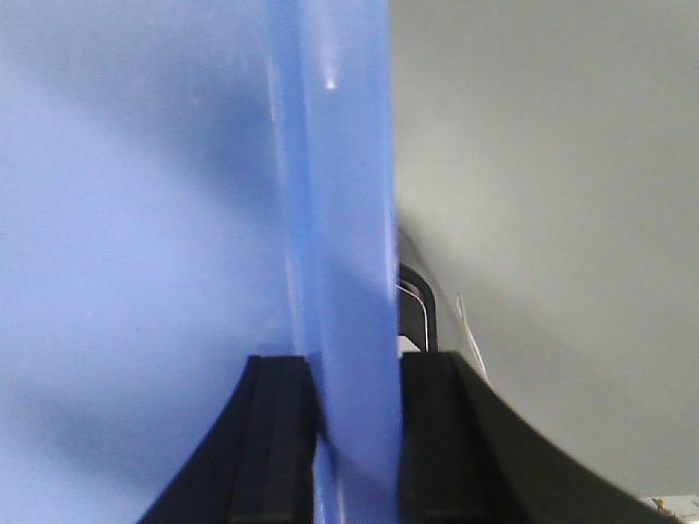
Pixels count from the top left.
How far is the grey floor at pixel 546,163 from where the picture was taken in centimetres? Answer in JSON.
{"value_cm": 92.1}

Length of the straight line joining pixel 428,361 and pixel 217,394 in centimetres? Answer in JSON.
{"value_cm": 7.8}

